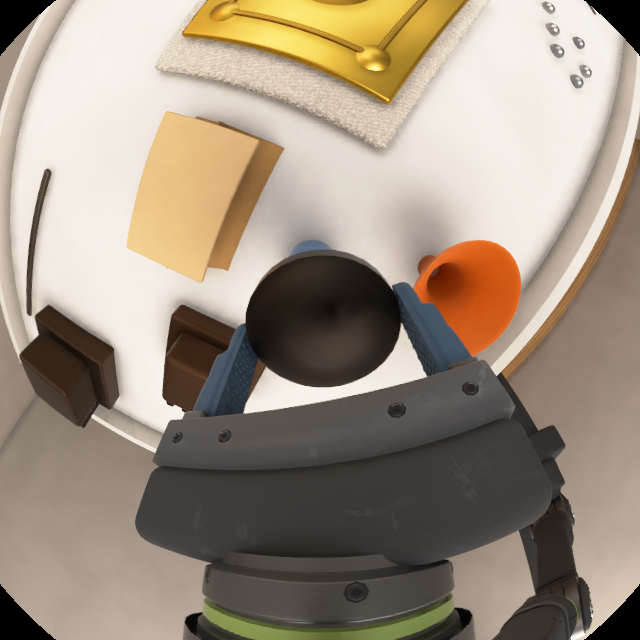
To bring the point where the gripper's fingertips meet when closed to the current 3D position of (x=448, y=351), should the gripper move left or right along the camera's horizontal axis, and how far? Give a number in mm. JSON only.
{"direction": "right", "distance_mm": 46}

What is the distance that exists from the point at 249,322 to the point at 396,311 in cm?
8.0

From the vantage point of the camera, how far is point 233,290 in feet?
0.880

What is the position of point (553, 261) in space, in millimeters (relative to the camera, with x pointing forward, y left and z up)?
(222, -309, 77)

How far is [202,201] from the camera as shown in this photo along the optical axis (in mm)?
165

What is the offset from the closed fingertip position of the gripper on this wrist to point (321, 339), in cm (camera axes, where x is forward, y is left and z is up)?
(-2.2, 0.1, -1.2)

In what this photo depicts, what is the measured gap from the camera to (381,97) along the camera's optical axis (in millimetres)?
146

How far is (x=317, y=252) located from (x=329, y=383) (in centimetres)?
8.1

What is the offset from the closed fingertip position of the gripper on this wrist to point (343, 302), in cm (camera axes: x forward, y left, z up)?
(-3.1, -1.0, 0.7)

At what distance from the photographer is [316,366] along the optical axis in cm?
14.4

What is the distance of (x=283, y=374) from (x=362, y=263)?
0.081m

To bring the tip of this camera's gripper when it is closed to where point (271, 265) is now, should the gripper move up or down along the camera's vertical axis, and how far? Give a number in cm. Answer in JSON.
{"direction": "up", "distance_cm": 5.5}

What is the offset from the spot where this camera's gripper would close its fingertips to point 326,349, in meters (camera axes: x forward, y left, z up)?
(-0.018, -0.002, -0.018)

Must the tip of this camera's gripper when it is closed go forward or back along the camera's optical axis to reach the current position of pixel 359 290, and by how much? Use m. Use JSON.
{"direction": "back", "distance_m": 0.034}

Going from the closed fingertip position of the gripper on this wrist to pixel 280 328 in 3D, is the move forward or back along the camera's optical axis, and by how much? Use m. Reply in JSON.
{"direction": "back", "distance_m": 0.024}

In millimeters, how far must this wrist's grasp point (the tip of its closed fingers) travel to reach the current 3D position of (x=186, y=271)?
133

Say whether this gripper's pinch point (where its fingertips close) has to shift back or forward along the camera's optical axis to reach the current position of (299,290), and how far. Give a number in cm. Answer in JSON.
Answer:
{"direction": "back", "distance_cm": 3.4}

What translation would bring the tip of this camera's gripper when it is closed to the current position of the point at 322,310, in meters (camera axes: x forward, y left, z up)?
(-0.030, 0.000, 0.003)

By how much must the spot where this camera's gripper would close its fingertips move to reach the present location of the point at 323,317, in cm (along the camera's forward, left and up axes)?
(-2.8, 0.0, -0.1)

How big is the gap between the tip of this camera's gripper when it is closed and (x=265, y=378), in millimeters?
219
